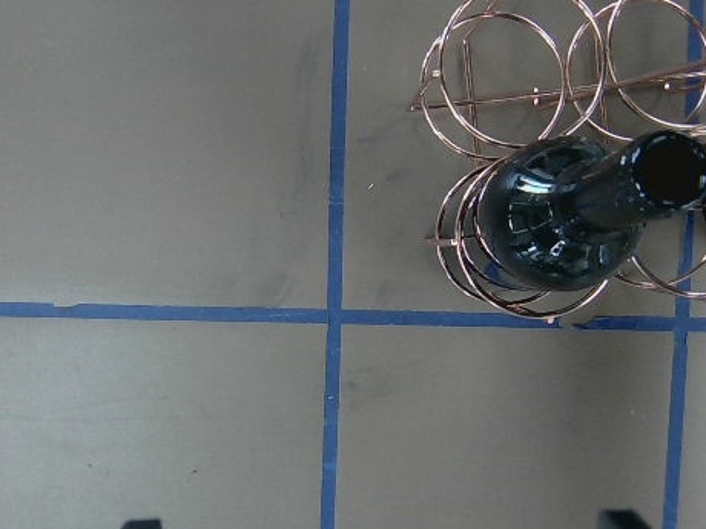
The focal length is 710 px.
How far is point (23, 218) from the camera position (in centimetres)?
46.9

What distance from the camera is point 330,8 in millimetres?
470

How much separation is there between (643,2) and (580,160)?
0.783 feet

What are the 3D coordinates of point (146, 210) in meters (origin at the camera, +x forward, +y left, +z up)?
(0.472, 0.139, 0.036)

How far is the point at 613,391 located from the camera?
0.493 metres

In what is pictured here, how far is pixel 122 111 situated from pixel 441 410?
0.295 metres

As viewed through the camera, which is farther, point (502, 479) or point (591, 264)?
point (502, 479)

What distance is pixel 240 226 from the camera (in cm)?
47.6

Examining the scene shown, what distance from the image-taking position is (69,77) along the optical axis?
1.525 ft

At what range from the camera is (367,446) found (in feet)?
1.601

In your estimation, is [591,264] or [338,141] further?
[338,141]

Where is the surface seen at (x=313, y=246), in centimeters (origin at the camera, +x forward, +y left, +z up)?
(47.9, 2.7, 1.2)

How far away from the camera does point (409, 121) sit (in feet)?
1.567

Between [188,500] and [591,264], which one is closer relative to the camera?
[591,264]

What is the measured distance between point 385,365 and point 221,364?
112 mm

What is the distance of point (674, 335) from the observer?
493 mm

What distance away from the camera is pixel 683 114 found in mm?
485

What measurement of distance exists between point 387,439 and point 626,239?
0.782 ft

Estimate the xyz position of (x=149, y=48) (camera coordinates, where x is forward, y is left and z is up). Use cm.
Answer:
(46.6, 13.5, 14.4)

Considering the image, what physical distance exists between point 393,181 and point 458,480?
211mm

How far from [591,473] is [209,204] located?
32.1 centimetres
